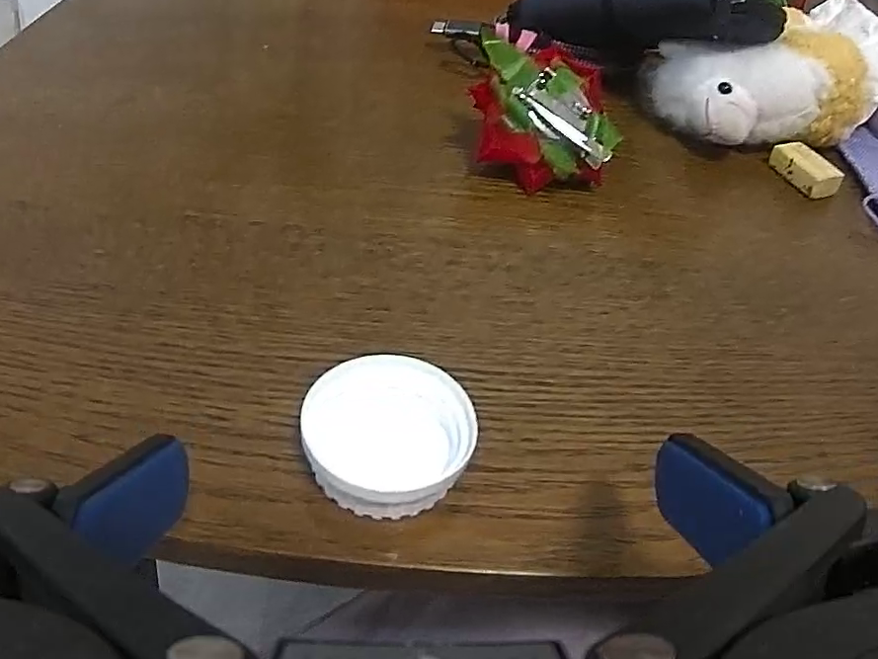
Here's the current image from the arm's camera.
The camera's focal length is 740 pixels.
Could a parallel gripper set to 3 cm close around the white cap at [388, 438]? Reply YES or NO.
NO.
At what distance from the camera does the white cap at [388, 438] appear in cm?
16.7 cm.
